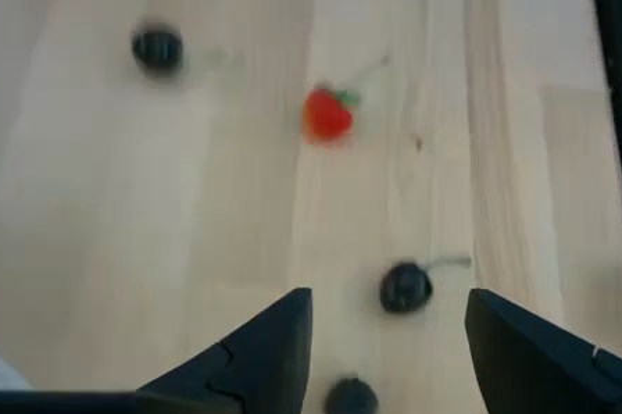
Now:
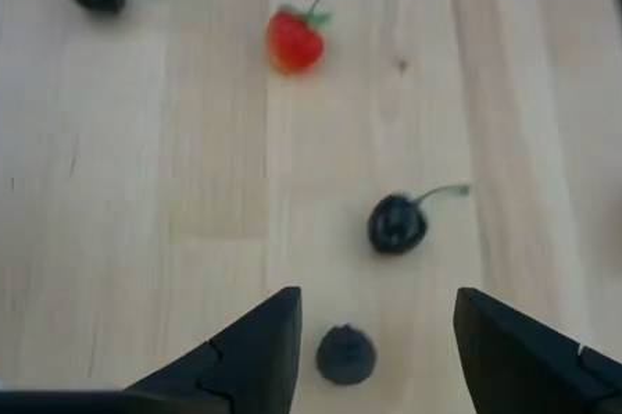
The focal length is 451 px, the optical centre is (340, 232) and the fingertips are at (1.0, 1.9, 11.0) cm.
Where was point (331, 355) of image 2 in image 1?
[337, 404]
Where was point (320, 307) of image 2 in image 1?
[329, 359]
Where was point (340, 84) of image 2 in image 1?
[364, 155]
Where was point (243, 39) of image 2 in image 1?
[280, 108]
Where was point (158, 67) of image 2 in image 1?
[205, 126]
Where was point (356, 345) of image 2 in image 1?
[361, 395]
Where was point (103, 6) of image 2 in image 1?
[160, 66]
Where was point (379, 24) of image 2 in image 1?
[402, 105]
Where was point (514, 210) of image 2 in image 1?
[509, 285]
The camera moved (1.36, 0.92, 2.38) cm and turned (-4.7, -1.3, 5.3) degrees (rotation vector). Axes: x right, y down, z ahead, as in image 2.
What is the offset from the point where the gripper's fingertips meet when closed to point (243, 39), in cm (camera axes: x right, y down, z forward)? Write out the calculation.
Match in image 1: (280, 108)
Lens distortion: small
With the camera's turn undone = (280, 108) rotated by (4.7, 1.3, -5.3) degrees = (276, 74)
Parallax in y = 74 - 39 = 35 px
Pixels from centre = 74 - 232 = -158 px
Depth = (focal length * move down - pixels from centre * move ahead) / parallax = (451 * 0.92 - (-158) * 2.38) / 35 = (414.92 - (-376.04)) / 35 = 790.96 / 35 = 22.6 cm
Right of the camera = (x - centre x) * depth / focal length = (243 - 340) * 22.6 / 451 = -4.9 cm
Down from the camera = (y - centre y) * depth / focal length = (39 - 232) * 22.6 / 451 = -9.7 cm
From the fingertips = (right, down, depth) - fingertips = (-4.9, -9.7, 22.6) - (1.0, 1.9, 11.0) = (-5.9, -11.6, 11.6) cm
Would closing now pinch that exact spot? no
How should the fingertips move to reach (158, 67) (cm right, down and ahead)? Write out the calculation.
Match in image 1: (205, 126)
Lens distortion: small
With the camera's turn undone = (205, 126) rotated by (4.7, 1.3, -5.3) degrees = (202, 100)
Parallax in x = 202 - 158 = 44 px
Pixels from centre = 202 - 340 = -138 px
Depth = (focal length * move right - pixels from centre * move ahead) / parallax = (451 * 1.36 - (-138) * 2.38) / 44 = (613.36 - (-328.44)) / 44 = 941.8 / 44 = 21.4 cm
Right of the camera = (x - centre x) * depth / focal length = (158 - 340) * 21.4 / 451 = -8.6 cm
Down from the camera = (y - centre y) * depth / focal length = (67 - 232) * 21.4 / 451 = -7.8 cm
From the fingertips = (right, down, depth) - fingertips = (-8.6, -7.8, 21.4) - (1.0, 1.9, 11.0) = (-9.6, -9.7, 10.4) cm
Would closing now pinch that exact spot? no
